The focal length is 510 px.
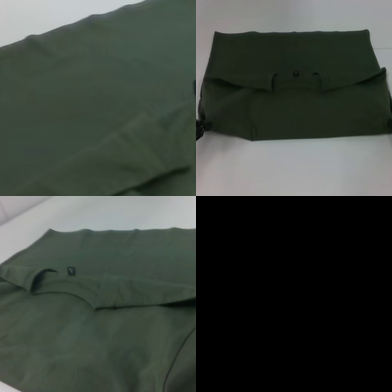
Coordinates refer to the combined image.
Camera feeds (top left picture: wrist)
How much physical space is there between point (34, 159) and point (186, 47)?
0.240 m

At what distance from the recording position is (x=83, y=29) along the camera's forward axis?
592mm

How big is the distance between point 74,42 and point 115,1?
13.6cm

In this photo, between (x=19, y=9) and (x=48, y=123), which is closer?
(x=48, y=123)

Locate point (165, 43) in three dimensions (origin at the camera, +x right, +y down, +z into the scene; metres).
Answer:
(0.072, -0.059, 0.556)

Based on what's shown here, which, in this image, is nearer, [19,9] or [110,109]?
[110,109]

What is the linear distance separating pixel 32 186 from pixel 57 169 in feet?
0.078

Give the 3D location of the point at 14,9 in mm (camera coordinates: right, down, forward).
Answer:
(-100, -107, 645)

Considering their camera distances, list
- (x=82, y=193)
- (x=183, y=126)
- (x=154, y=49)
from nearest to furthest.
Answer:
(x=82, y=193) → (x=183, y=126) → (x=154, y=49)

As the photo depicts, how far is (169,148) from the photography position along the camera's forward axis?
38.2 cm

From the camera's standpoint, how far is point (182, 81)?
48.0 centimetres

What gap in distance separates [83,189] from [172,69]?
0.201 m

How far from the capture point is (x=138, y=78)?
1.602ft

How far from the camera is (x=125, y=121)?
1.380 feet

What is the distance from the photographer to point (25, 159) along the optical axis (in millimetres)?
379

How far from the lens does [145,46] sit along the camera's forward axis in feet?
1.811

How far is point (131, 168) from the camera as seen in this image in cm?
36.1

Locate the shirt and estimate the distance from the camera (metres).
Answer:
[154,185], 0.349 metres
